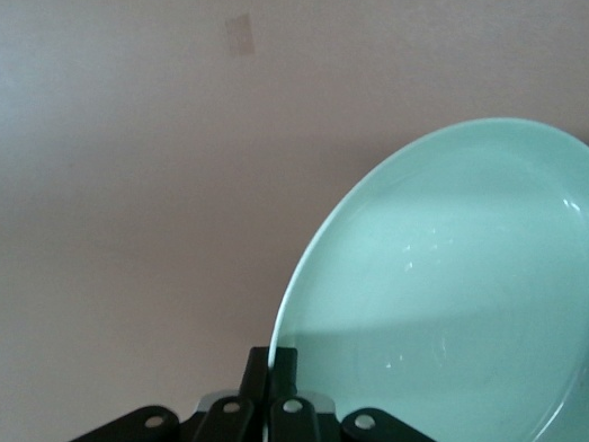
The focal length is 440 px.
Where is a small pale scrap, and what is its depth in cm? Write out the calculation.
Location: (240, 35)
Edge pixels: (237, 17), (242, 54)
Apparent size = √((242 − 237)² + (54 − 17)²) = 37 px
Physical size ≈ 2.8 cm
Depth = focal length × physical size ÷ apparent size = 440 × 2.8 ÷ 37 = 33.3 cm
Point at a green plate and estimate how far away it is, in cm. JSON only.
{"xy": [467, 299], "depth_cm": 17.6}
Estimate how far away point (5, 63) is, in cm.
46.1
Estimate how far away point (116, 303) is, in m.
0.49
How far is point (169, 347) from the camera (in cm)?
47.0
